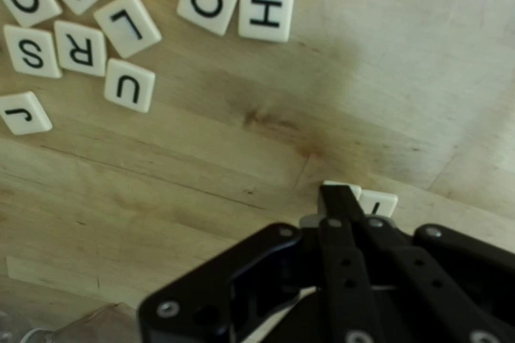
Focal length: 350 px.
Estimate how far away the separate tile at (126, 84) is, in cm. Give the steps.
Physical size ≈ 1.9 cm
Endpoints: (105, 79), (152, 91)
Apparent size = √((152 − 105)² + (91 − 79)²) = 49 px
Depth = focal length × physical size / apparent size = 350 × 1.9 / 49 = 13.6 cm
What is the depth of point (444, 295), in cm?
8.3
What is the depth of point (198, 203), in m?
0.185
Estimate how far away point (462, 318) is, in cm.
7.4
